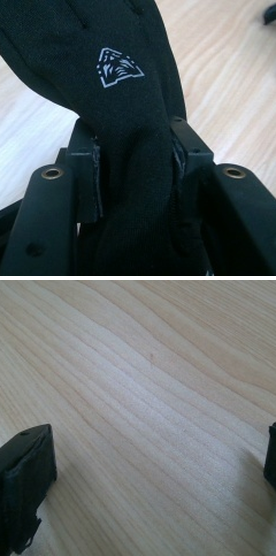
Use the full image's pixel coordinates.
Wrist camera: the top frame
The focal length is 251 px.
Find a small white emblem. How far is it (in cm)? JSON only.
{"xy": [119, 68], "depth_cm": 9.4}
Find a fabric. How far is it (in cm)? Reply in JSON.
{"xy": [121, 115], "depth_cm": 9.1}
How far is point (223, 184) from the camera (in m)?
0.07
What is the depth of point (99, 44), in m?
0.10
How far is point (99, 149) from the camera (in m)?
0.09
